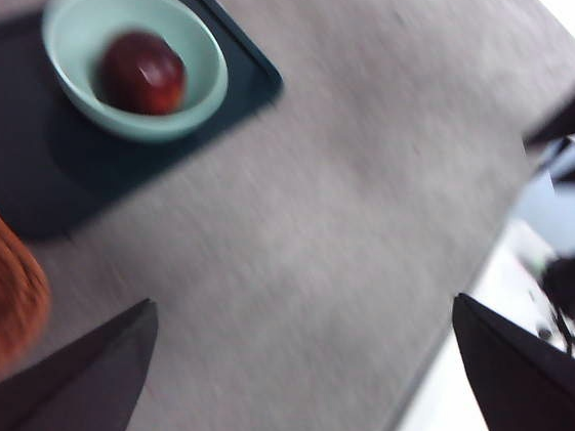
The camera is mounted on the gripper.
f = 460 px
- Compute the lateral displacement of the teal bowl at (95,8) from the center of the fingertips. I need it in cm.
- For the teal bowl at (95,8): 15.9cm left.
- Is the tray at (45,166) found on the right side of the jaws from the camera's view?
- no
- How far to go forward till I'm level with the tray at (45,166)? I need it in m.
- The tray at (45,166) is 0.208m ahead.
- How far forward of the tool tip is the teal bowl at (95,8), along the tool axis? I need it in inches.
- 10.7in ahead.
